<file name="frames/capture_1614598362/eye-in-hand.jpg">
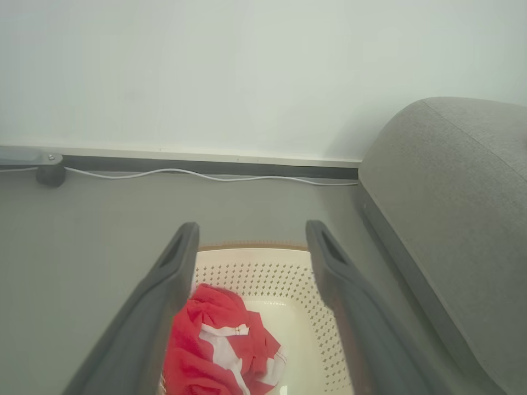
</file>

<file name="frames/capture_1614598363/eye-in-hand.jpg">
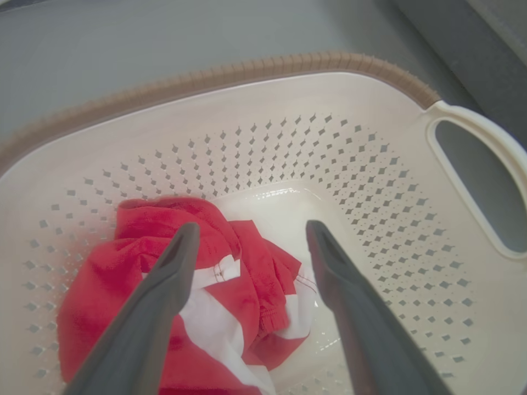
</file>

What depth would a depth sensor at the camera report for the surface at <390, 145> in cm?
20.3
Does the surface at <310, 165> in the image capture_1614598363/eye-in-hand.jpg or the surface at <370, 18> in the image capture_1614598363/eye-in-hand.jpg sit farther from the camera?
surface at <370, 18> in the image capture_1614598363/eye-in-hand.jpg
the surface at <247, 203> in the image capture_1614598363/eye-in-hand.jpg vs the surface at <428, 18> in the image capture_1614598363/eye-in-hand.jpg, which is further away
surface at <428, 18> in the image capture_1614598363/eye-in-hand.jpg
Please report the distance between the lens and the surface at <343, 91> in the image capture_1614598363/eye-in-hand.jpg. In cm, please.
20.7
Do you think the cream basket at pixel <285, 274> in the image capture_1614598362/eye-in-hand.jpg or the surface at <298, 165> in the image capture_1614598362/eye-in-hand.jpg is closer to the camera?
cream basket at pixel <285, 274> in the image capture_1614598362/eye-in-hand.jpg
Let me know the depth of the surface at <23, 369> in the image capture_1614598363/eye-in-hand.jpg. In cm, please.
14.6
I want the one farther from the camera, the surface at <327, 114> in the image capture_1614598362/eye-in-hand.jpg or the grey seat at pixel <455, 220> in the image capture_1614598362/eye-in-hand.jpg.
surface at <327, 114> in the image capture_1614598362/eye-in-hand.jpg
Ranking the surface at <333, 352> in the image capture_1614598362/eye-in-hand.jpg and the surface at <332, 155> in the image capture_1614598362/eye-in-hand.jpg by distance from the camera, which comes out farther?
surface at <332, 155> in the image capture_1614598362/eye-in-hand.jpg
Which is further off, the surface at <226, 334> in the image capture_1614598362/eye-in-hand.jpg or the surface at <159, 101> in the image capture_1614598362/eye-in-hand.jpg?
surface at <159, 101> in the image capture_1614598362/eye-in-hand.jpg
